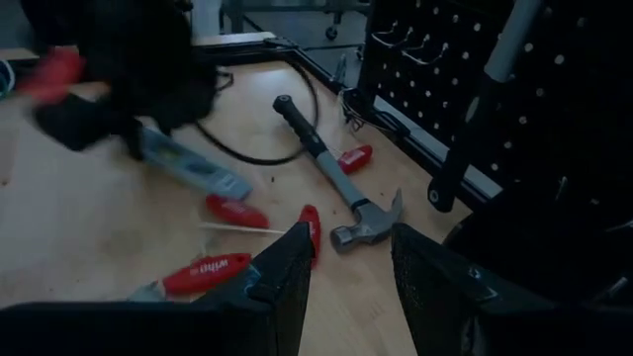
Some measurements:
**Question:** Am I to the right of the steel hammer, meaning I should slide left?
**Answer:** no

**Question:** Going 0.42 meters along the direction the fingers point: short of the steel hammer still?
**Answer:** no

